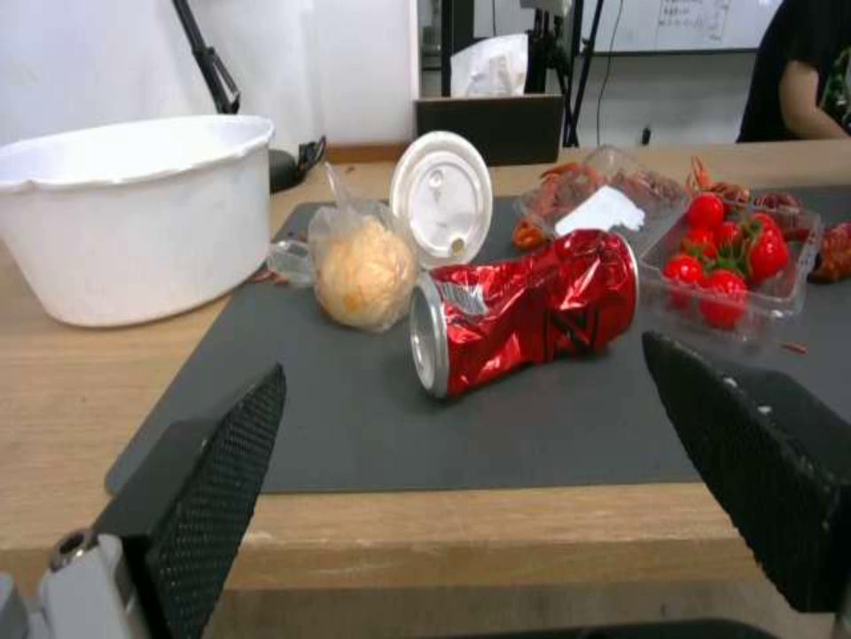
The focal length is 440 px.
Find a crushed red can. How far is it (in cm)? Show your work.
Position in the image: (486, 320)
Edges: (411, 341), (638, 280)
Apparent size = sqrt((638 - 411)^2 + (341 - 280)^2) = 235 px
Physical size: about 14.0 cm
Distance from the camera = focal length * physical size / apparent size = 440 * 14.0 / 235 = 26.2 cm
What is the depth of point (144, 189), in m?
0.291
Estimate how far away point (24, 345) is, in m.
0.324
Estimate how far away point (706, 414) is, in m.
0.092
